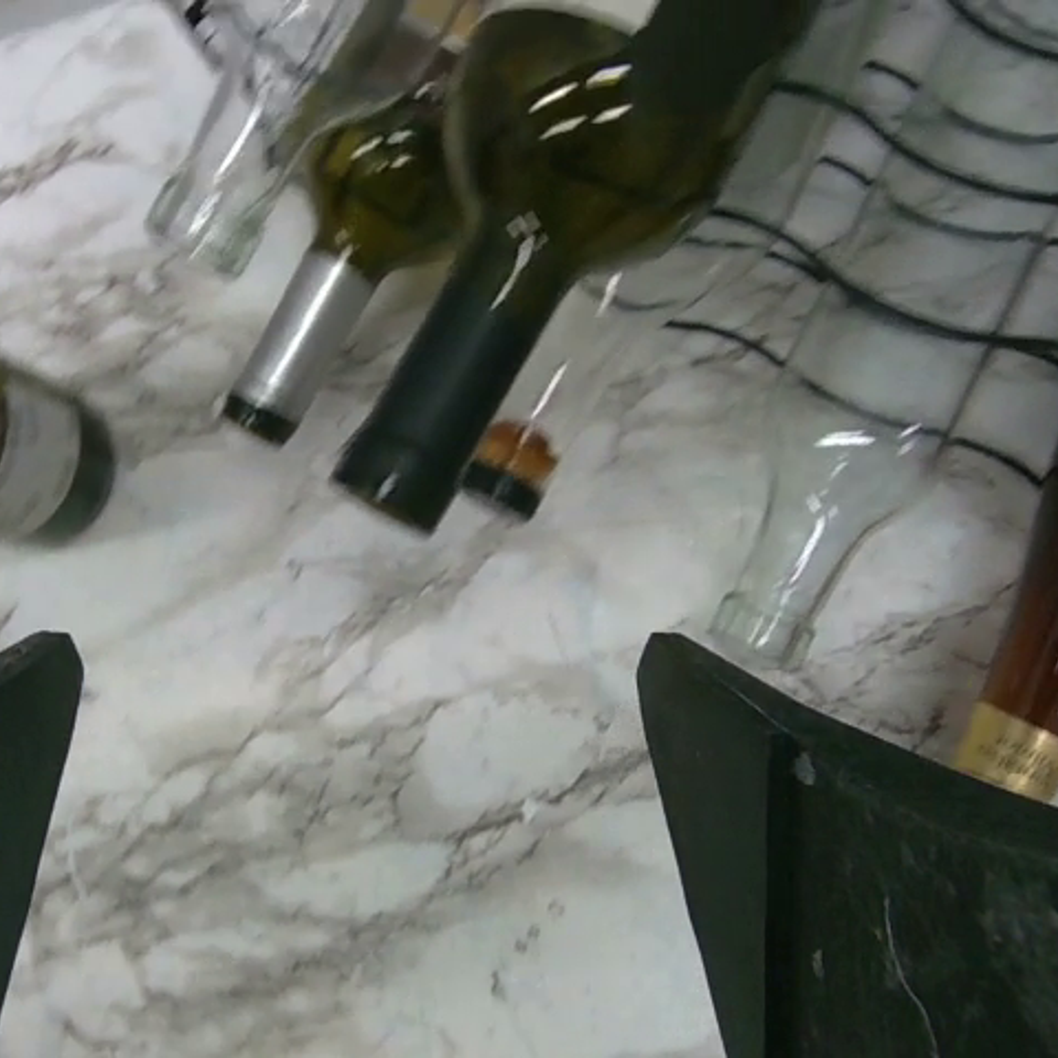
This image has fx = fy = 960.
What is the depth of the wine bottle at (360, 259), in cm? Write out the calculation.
Actual span ≈ 11.6 cm
Edges: (309, 404), (421, 88)
Span in the image = sqrt((421 - 309)^2 + (404 - 88)^2) = 335 px
Distance from the camera = focal length * actual span / span in the image = 960 * 11.6 / 335 = 33.2 cm
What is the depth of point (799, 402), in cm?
35.8
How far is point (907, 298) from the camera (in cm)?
35.0
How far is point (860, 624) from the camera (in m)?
0.342
